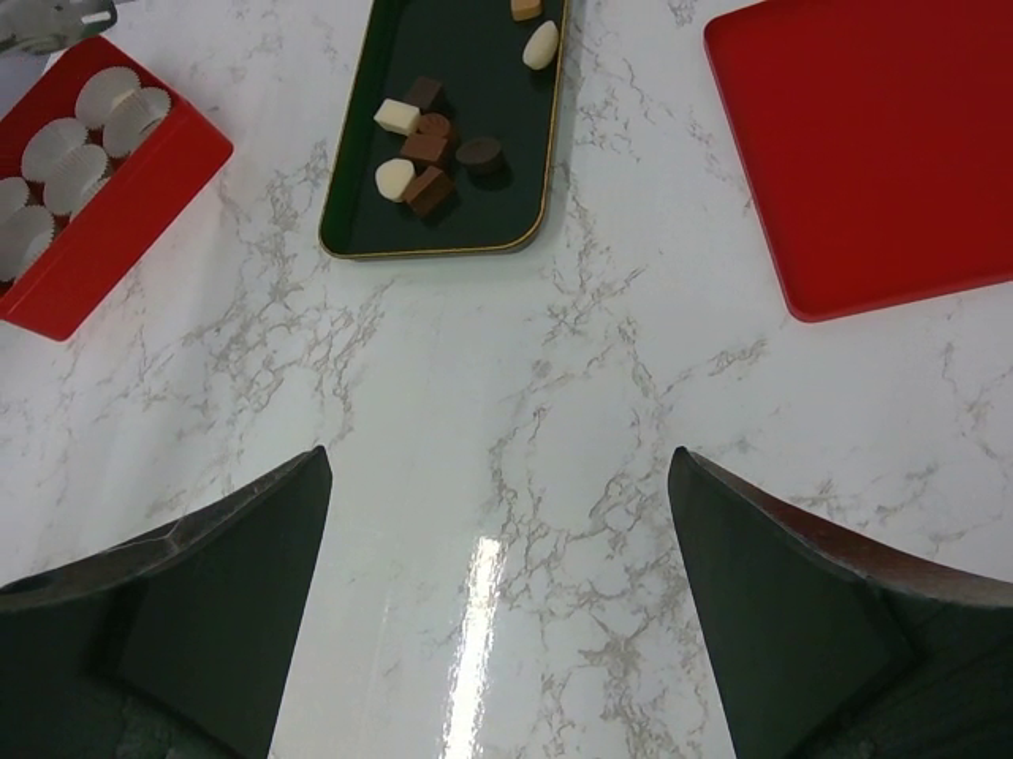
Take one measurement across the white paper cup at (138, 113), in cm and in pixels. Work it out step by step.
True size ≈ 7.9 cm
Opposite edges: (106, 150), (161, 89)
Size in the image = √((161 - 106)² + (150 - 89)²) = 82 px
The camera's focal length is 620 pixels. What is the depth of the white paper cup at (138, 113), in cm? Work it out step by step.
Depth = focal length × true size / size in the image = 620 × 7.9 / 82 = 59.7 cm
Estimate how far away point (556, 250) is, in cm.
43.8
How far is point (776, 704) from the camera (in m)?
0.093
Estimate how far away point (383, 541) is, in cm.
40.8
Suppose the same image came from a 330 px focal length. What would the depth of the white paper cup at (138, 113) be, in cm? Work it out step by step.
Depth = focal length × true size / size in the image = 330 × 7.9 / 82 = 31.8 cm
